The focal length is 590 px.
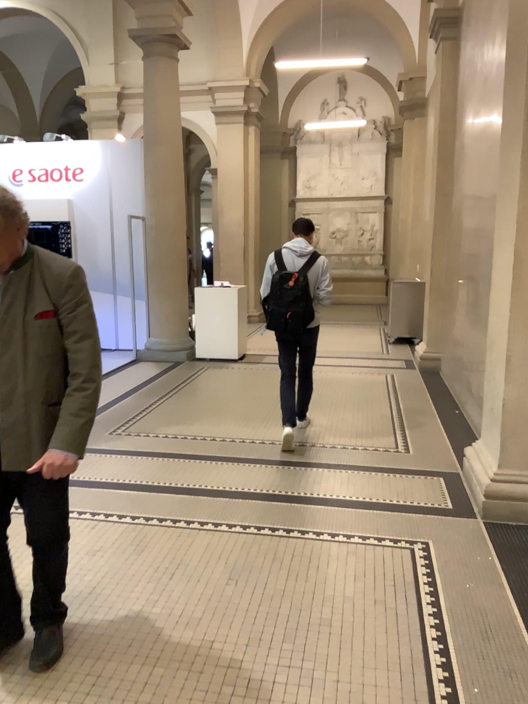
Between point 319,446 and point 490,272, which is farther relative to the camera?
point 319,446

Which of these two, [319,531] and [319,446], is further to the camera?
[319,446]

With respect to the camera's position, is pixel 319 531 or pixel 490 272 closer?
pixel 319 531

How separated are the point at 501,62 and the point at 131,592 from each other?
3488 mm

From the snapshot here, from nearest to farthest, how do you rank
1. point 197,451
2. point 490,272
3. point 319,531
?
point 319,531
point 490,272
point 197,451

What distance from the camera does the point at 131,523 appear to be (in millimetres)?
3285

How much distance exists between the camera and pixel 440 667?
2.16 metres

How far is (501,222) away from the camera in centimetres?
345

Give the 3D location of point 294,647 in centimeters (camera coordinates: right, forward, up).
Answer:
(12, 226, -113)

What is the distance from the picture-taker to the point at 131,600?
101 inches

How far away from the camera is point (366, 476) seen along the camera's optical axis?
13.0 feet

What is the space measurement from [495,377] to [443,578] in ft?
4.27

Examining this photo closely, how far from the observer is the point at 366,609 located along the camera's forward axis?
8.23 ft

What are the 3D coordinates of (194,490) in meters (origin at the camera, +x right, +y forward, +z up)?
(-0.44, 3.75, -0.88)

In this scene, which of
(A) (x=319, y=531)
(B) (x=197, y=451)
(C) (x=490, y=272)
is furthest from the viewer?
(B) (x=197, y=451)

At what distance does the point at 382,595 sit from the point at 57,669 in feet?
4.46

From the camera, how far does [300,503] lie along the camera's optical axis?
11.6 feet

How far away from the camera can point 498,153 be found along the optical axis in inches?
138

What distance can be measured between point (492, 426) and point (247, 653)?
2.07m

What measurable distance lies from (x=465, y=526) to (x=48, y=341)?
2.45 meters

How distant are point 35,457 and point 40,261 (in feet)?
2.15

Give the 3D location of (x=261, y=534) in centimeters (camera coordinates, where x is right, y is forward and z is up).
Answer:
(-1, 317, -98)

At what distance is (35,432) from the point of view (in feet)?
6.34
